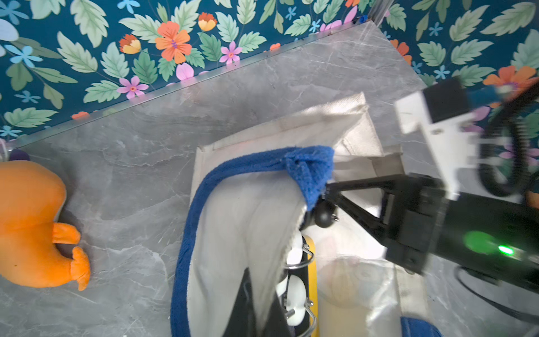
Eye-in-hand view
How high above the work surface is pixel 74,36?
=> It's 12.8 centimeters up.
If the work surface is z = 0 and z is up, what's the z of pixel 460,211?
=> It's 23.9 centimeters up.
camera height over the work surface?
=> The camera is at 37.1 centimeters.
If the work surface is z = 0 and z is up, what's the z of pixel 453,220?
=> Its height is 23.7 centimeters.
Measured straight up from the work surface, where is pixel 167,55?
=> Its height is 5.3 centimeters.
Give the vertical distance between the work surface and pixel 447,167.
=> Its height is 24.4 centimeters.
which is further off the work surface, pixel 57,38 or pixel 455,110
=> Pixel 455,110 is higher.
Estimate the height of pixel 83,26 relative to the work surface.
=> It's 13.8 centimeters up.
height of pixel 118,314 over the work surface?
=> It's 0.0 centimeters up.
